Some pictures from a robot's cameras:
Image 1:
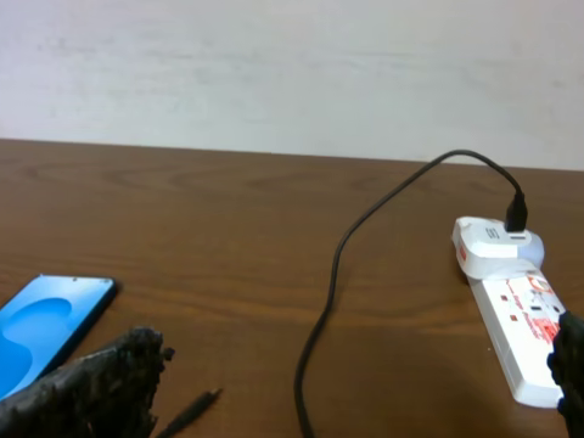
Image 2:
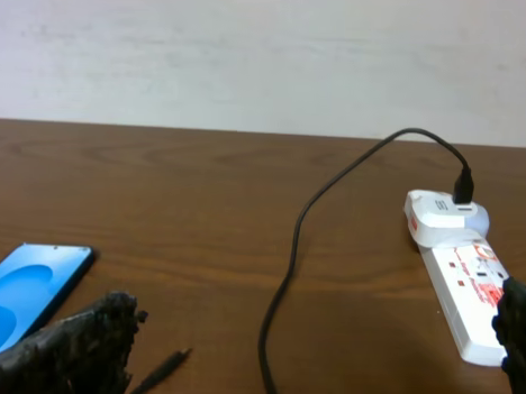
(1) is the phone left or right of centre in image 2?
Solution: left
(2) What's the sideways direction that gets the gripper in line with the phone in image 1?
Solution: left
